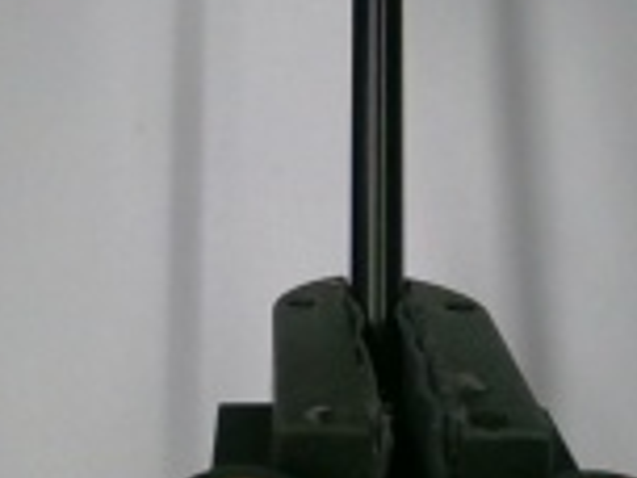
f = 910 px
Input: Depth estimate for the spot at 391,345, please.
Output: Maybe 101 mm.
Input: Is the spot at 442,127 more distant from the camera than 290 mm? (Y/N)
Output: N
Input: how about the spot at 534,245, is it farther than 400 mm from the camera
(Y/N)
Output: N
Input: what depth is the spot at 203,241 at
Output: The depth is 190 mm.
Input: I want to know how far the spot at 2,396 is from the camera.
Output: 178 mm.
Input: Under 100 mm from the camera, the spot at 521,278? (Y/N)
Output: N
